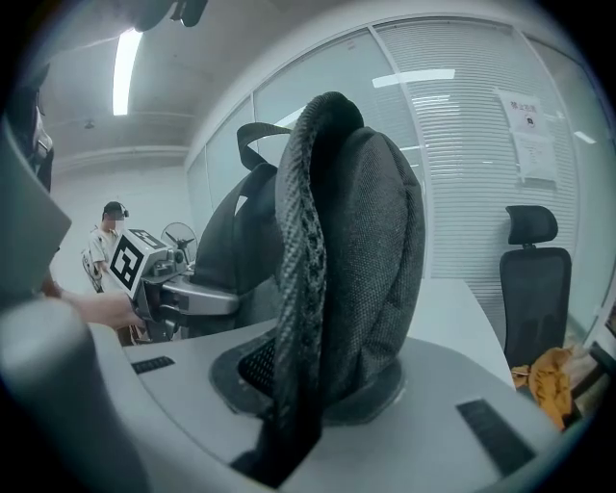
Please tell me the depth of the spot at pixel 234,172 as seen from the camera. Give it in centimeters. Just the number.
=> 126.0
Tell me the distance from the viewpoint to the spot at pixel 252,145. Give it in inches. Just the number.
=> 41.4
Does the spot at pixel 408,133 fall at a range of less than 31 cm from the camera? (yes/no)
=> no
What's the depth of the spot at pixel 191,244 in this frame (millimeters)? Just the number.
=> 2096
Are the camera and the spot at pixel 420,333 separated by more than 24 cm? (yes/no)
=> yes
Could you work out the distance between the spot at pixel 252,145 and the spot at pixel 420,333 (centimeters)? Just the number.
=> 156.6
